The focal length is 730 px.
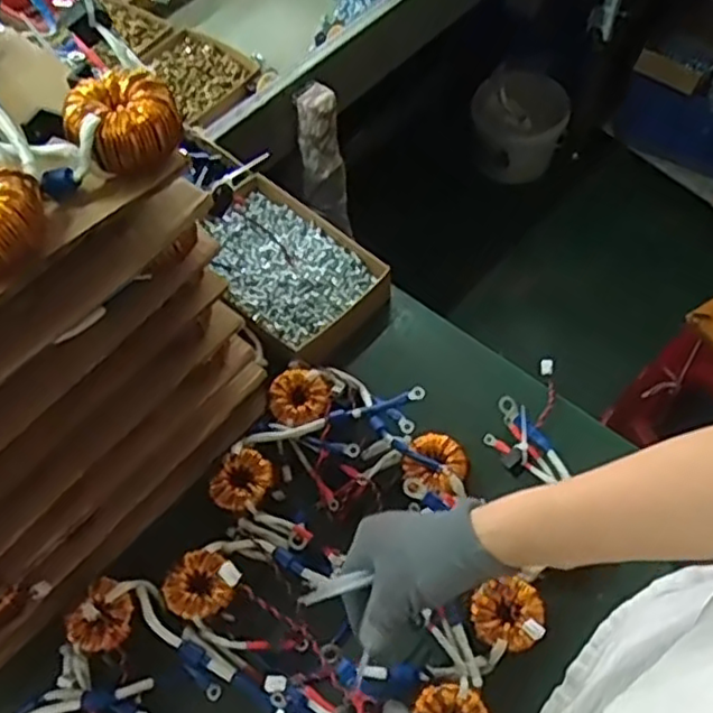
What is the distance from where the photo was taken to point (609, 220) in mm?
1620

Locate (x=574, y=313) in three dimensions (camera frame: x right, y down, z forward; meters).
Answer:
(0.524, -0.104, 1.746)

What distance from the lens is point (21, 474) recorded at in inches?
19.45

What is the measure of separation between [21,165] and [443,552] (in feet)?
1.087

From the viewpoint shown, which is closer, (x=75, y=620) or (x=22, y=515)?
(x=22, y=515)

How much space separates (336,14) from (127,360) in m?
0.794

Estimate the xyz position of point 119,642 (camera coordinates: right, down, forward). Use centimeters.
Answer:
(-18.9, 22.9, 58.0)

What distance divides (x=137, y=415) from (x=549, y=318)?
4.577ft

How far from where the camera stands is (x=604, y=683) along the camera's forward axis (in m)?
0.465

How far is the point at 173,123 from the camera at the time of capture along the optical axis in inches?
16.48

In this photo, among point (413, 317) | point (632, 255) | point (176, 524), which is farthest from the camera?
point (632, 255)

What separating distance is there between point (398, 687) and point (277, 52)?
3.064ft

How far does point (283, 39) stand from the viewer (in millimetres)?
1127

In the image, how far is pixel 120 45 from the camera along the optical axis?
44.4cm

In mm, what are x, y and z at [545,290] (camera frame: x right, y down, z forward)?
(461, -160, 1771)

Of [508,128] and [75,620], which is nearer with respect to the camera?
[75,620]

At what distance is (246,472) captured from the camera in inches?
25.42

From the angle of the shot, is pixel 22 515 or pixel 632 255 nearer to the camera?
pixel 22 515

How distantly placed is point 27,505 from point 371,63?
4.624 ft

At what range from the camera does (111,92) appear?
16.40 inches

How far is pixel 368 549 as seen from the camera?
1.579ft

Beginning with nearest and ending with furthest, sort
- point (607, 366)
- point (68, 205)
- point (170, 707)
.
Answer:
point (68, 205), point (170, 707), point (607, 366)

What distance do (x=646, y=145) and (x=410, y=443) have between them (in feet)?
4.210
